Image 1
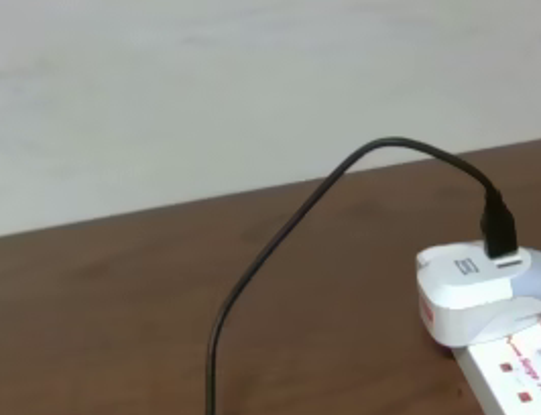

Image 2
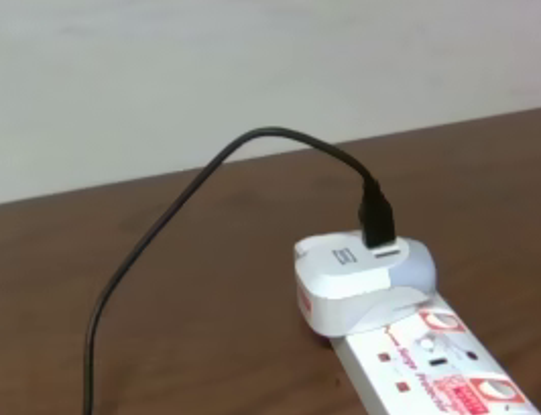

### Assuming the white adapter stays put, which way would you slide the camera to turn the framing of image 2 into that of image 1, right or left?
left

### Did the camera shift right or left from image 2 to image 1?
left

